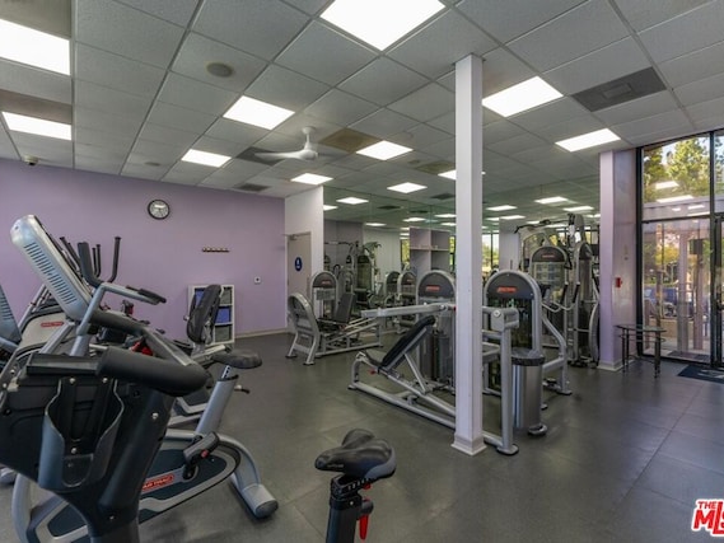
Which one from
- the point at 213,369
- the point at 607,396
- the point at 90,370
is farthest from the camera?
the point at 213,369

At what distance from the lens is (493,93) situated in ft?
11.7

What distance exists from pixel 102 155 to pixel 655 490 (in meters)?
6.97

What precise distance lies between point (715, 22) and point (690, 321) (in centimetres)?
447

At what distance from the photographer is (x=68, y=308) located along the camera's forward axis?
1404 mm

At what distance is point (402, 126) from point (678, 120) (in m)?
3.21

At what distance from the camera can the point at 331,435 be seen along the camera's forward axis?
3.04 m

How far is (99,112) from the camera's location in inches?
144

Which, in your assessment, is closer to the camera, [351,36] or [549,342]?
[351,36]

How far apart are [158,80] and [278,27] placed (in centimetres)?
139

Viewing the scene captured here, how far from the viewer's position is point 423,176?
6.60 m

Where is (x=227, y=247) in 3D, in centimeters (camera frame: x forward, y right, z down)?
(720, -280, -50)

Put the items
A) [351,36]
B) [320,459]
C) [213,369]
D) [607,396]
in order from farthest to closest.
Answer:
[213,369], [607,396], [351,36], [320,459]

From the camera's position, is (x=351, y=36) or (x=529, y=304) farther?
(x=529, y=304)

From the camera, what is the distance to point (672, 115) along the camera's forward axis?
419cm

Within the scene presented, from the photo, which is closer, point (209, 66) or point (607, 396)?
point (209, 66)

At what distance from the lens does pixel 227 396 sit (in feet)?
7.25

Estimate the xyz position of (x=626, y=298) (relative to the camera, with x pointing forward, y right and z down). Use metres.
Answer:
(5.52, 3.94, 0.40)

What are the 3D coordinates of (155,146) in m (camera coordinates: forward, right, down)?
(4.72, -2.82, -1.70)

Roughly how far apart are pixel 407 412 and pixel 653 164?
17.0 ft

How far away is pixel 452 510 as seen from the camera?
7.00ft

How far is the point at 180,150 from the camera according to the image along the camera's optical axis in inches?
193

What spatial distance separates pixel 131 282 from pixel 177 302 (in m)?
0.84
